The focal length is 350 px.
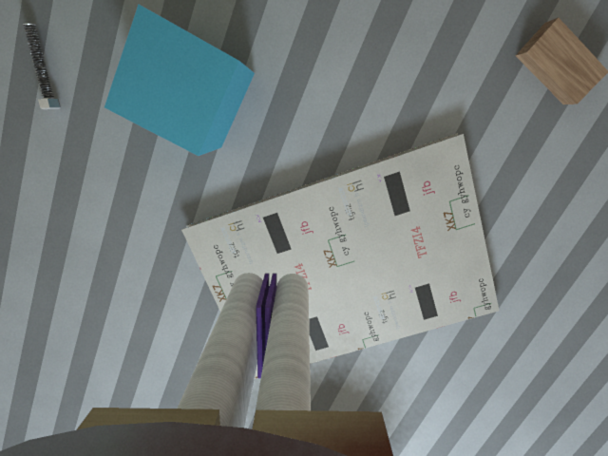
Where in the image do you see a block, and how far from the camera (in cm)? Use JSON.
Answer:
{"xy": [177, 85], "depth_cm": 15.8}

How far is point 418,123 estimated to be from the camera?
0.206m

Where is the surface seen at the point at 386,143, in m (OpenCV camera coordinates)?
(0.050, -0.051, 0.210)

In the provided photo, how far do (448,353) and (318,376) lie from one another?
9.7 centimetres

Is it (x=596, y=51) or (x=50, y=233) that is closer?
(x=596, y=51)

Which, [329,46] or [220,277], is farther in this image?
[220,277]

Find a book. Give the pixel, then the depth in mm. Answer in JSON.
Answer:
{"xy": [364, 248], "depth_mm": 221}

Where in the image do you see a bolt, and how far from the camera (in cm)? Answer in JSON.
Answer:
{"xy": [40, 68], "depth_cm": 19.4}

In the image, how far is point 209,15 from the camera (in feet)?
0.626

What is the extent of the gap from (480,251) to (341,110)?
0.405ft

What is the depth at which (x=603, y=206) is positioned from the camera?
220 mm

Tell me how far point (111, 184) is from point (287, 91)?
124mm

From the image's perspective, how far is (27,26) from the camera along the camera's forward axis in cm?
18.7

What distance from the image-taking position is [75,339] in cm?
25.5

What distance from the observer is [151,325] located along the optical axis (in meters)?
0.251

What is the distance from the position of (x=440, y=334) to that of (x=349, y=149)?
148 millimetres

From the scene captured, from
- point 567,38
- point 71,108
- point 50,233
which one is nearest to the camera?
point 567,38

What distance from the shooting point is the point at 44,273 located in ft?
0.785

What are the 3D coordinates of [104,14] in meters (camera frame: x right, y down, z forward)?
(-0.109, -0.117, 0.191)

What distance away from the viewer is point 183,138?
165 mm
